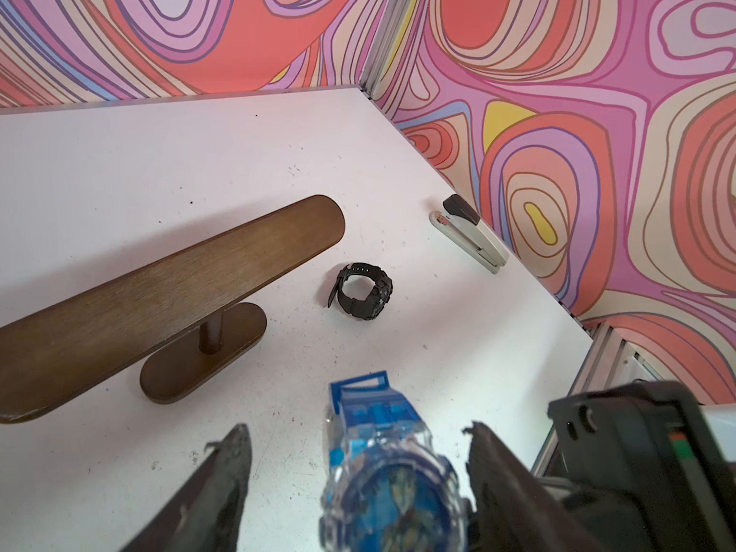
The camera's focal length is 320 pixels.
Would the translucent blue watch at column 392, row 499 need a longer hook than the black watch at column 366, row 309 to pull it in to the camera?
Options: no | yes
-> no
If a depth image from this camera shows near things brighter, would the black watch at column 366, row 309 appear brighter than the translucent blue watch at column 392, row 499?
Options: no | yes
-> no
